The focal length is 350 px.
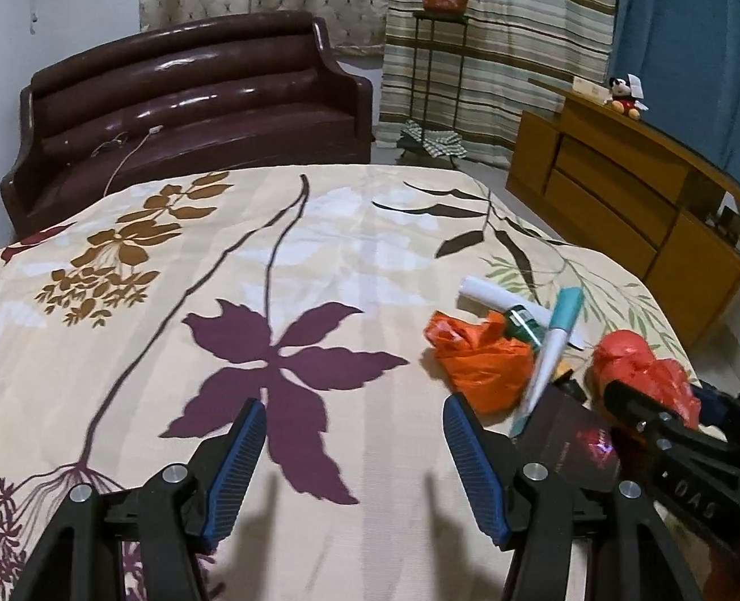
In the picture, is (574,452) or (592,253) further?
(592,253)

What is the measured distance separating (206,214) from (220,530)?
0.330 metres

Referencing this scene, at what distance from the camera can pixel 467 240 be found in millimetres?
299

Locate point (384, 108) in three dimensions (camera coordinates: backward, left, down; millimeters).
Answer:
(-2060, -109, -1278)

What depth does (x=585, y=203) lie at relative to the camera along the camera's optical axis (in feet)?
4.207

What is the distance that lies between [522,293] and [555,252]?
0.090 m

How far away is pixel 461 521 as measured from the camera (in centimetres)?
12.5

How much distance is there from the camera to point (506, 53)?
61.31 inches

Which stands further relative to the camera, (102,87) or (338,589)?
(102,87)

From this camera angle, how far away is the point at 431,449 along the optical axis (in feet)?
0.491

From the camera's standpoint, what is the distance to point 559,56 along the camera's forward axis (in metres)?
1.422

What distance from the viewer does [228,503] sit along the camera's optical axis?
2.71 inches

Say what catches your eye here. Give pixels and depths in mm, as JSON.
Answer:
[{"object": "table", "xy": [65, 334], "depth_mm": 177}, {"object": "white paper roll", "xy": [490, 292], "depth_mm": 213}]

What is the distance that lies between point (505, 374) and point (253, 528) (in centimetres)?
13.1

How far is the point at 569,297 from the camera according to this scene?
0.553ft

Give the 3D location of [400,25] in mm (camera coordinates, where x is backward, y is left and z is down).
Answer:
(-1676, -214, -1732)

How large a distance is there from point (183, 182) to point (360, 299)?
336 millimetres

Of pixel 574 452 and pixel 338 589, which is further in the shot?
pixel 574 452
